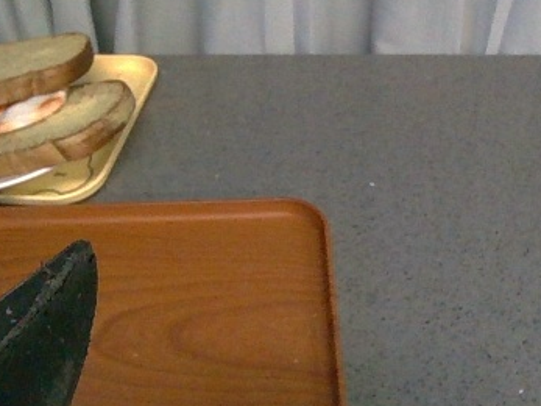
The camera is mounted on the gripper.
Say the move that gets the fingers lined up with the wood-grain tray seen at 211,319. Answer in metres. Use a full sentence.
To face the wood-grain tray seen at 211,319 head-on, the hand should translate 0.066 m left and 0.230 m down.
Is the gripper going to be short of the wood-grain tray seen at 211,319 even after moving 0.36 m in the direction it points? (Y/N)
N
